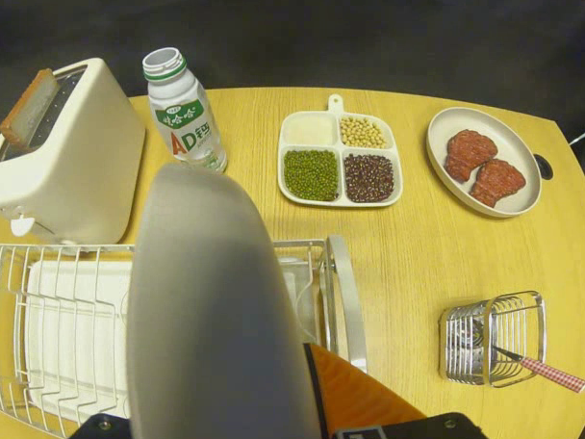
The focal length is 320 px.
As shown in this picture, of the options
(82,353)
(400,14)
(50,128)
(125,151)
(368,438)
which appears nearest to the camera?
(368,438)

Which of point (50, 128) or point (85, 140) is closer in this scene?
point (50, 128)

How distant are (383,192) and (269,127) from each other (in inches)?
7.38

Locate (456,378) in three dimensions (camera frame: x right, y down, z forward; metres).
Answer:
(0.166, 0.180, 0.245)

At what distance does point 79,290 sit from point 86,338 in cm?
6.6

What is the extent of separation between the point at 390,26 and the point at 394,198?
1.098 feet

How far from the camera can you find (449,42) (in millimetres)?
417

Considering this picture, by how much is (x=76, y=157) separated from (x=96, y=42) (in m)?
0.320

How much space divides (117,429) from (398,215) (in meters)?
0.363

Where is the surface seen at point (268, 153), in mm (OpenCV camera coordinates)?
(-30, -99, 404)

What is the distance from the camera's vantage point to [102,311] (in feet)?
0.962

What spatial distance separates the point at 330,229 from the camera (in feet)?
1.172

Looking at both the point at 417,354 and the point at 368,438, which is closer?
the point at 368,438

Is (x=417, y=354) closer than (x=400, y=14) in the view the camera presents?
Yes

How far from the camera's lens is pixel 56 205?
222 mm

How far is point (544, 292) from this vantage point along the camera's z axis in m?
0.316

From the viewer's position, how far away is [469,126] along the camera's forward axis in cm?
42.4

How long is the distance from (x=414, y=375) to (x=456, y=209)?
239mm

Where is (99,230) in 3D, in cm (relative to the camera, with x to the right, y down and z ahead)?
(-20.1, 1.2, 28.5)

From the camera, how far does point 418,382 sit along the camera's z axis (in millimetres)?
277

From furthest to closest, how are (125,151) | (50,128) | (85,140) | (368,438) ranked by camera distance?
(125,151) → (85,140) → (50,128) → (368,438)

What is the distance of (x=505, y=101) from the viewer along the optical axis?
0.531m

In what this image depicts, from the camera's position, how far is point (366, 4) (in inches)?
14.18
